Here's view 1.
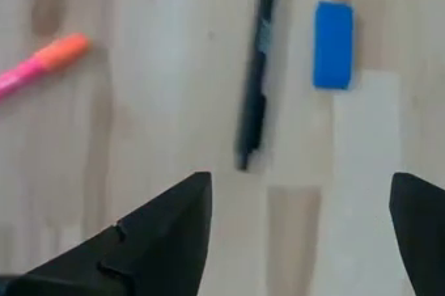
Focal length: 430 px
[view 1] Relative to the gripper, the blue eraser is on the right.
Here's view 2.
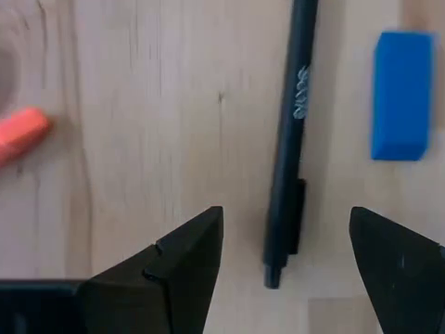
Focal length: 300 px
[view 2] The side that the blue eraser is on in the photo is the right.
